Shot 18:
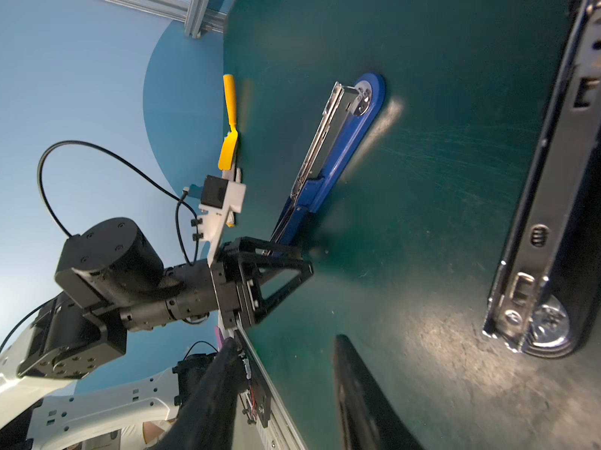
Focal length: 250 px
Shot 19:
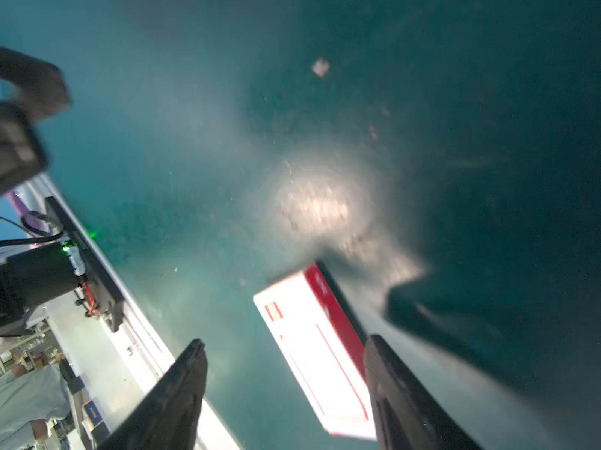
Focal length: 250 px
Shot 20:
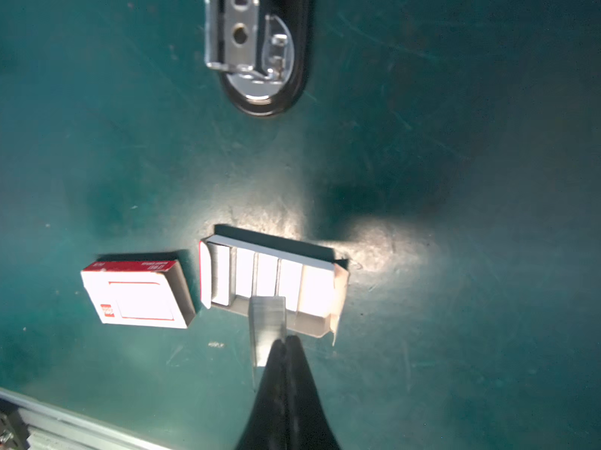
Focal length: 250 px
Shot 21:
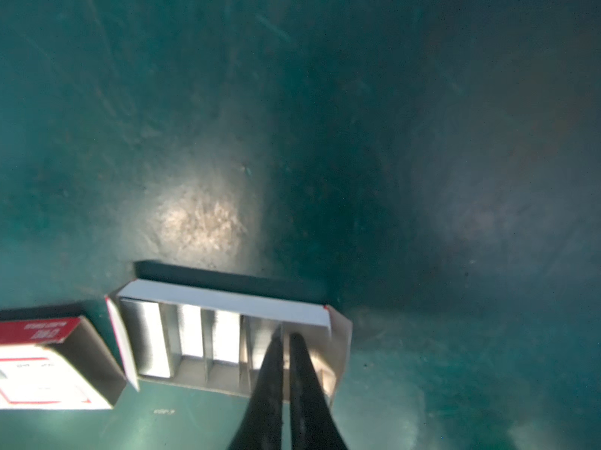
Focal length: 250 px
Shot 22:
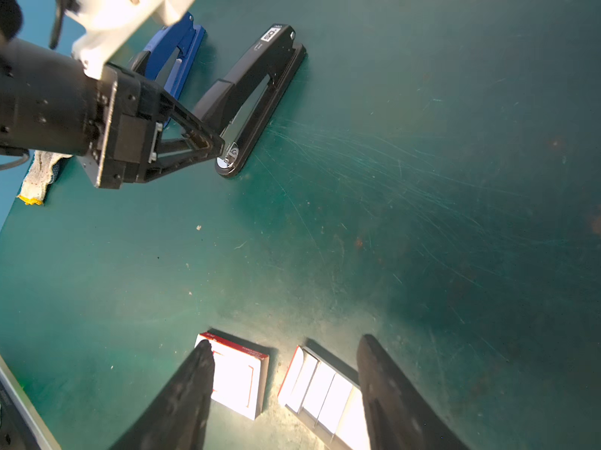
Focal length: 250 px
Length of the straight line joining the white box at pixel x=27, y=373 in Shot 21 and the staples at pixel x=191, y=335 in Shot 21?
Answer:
approx. 6.7 centimeters
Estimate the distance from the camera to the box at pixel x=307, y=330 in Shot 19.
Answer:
approx. 12.0 centimeters
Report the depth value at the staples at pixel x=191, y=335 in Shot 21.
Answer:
approx. 9.4 centimeters
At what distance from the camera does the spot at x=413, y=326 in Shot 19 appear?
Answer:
approx. 10.5 centimeters
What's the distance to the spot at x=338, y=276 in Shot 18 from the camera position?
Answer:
approx. 28.3 centimeters
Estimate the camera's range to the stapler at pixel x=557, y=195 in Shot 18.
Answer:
approx. 11.3 centimeters
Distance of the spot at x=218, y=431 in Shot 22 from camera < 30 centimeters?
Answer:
yes
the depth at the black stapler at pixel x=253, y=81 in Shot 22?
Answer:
approx. 22.4 centimeters
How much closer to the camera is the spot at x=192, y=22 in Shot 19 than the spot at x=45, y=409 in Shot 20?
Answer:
14.5 centimeters
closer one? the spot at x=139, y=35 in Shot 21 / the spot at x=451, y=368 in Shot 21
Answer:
the spot at x=139, y=35 in Shot 21
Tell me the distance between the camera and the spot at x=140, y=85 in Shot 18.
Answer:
approx. 59.6 centimeters
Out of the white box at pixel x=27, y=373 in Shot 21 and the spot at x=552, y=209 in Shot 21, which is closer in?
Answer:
the spot at x=552, y=209 in Shot 21
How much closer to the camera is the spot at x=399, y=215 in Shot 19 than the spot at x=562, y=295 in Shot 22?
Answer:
6.3 centimeters
